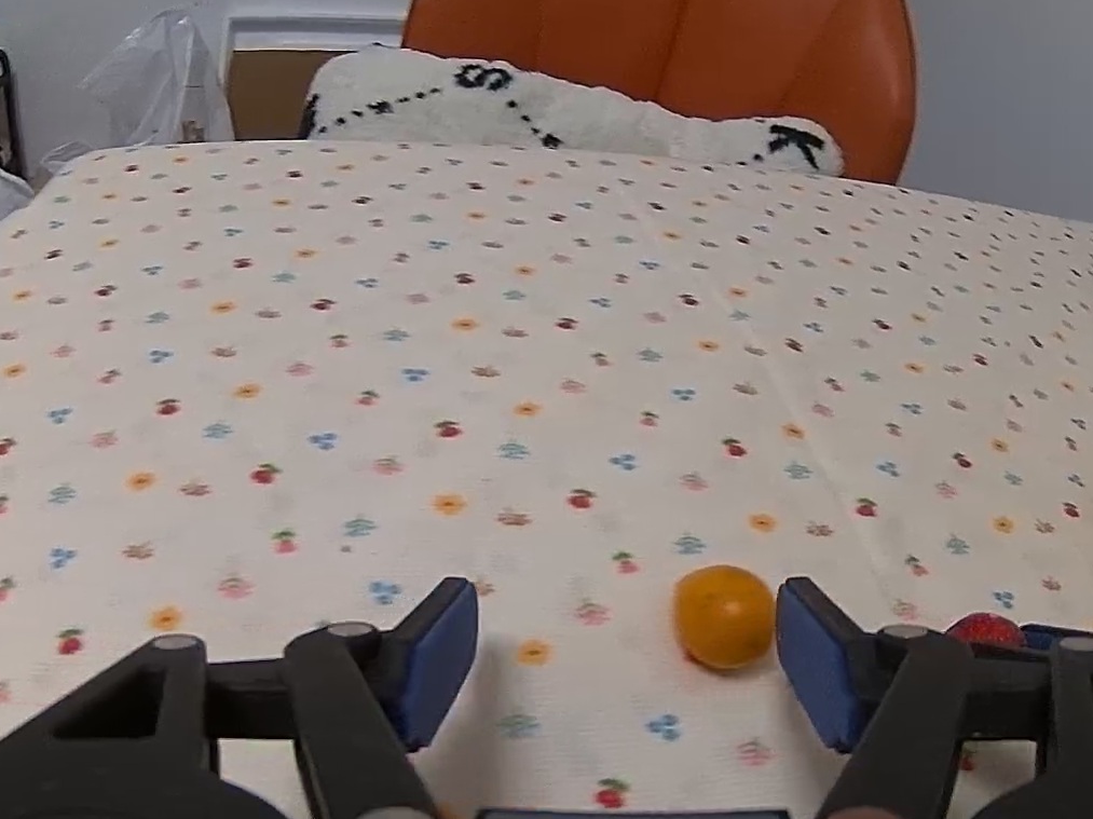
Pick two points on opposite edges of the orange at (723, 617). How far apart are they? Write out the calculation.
Real size ~ 2.4 cm
Endpoints: (723, 565), (723, 669)
Apparent size = 669 - 565 = 104 px
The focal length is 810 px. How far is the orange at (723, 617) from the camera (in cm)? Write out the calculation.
Depth = focal length * real size / apparent size = 810 * 2.4 / 104 = 18.7 cm
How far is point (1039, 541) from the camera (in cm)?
24.3
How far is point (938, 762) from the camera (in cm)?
6.6
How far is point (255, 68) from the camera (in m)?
1.304
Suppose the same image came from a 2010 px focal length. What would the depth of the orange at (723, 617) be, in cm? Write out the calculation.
Depth = focal length * real size / apparent size = 2010 * 2.4 / 104 = 46.4 cm
